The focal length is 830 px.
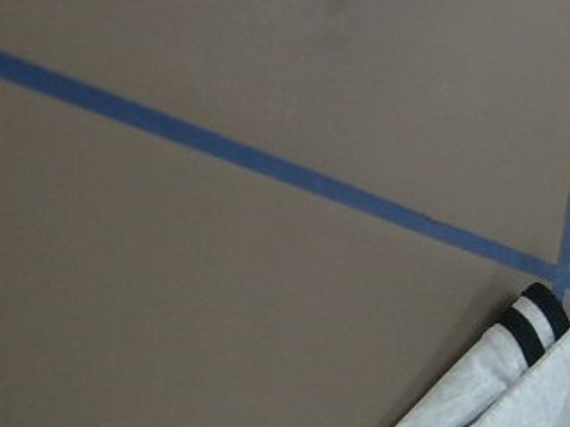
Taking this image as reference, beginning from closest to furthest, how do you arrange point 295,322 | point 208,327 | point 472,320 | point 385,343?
point 208,327 → point 295,322 → point 385,343 → point 472,320

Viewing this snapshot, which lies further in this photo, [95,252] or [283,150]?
[283,150]

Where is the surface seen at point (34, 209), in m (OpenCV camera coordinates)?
(-0.095, -0.001, 0.317)

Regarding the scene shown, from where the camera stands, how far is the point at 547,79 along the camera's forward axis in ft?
1.52

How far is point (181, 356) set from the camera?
1.126 feet

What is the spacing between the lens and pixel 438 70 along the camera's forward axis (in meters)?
0.42

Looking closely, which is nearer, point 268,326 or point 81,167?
point 81,167

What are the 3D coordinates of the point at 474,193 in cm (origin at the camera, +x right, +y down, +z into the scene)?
(9.8, -1.0, 43.1)

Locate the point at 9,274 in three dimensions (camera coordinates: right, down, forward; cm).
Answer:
(-10.2, 2.3, 31.1)

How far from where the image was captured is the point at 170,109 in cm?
34.8

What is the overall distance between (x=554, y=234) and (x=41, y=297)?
283 mm

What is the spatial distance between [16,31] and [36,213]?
0.227 ft

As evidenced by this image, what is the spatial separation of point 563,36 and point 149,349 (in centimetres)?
29.6

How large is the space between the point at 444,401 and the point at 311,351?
7.9 centimetres

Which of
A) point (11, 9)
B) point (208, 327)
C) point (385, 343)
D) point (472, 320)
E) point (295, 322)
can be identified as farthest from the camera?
point (472, 320)

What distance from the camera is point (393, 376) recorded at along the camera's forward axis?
401mm

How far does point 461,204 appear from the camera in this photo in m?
0.43

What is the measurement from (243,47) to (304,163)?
2.27 inches

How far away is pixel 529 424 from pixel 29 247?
272 millimetres

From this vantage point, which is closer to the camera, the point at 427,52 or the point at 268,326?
the point at 268,326

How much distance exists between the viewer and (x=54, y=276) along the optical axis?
31.9 cm

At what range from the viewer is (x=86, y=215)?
0.33 m

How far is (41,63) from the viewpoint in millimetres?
323
